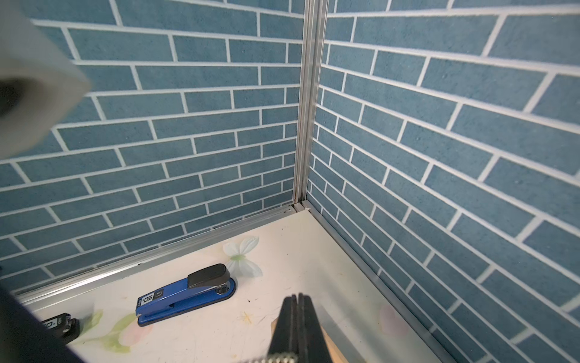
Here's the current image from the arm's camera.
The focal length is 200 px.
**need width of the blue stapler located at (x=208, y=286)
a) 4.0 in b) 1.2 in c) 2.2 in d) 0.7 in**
c

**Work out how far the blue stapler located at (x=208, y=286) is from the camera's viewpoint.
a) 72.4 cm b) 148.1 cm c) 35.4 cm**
c

